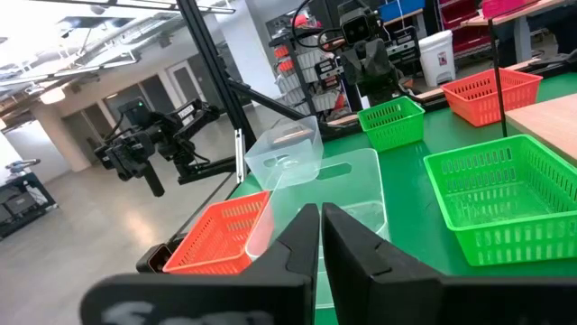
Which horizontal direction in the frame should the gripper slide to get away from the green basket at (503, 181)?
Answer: left
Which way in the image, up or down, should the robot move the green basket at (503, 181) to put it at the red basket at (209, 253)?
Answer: down
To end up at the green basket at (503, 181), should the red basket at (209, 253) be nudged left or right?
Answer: right
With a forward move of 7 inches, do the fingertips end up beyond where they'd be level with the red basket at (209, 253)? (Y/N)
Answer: N
